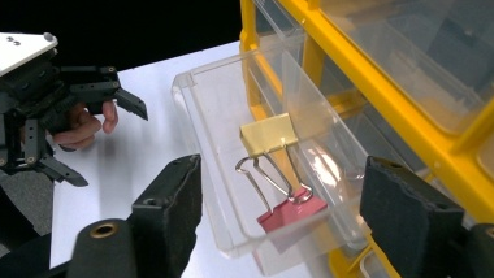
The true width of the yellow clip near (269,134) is 2.7 cm.
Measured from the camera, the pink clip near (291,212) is 18.9 cm away.
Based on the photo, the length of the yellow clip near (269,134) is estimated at 4.2 cm.
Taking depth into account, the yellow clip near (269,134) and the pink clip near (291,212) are 6.6 cm apart.
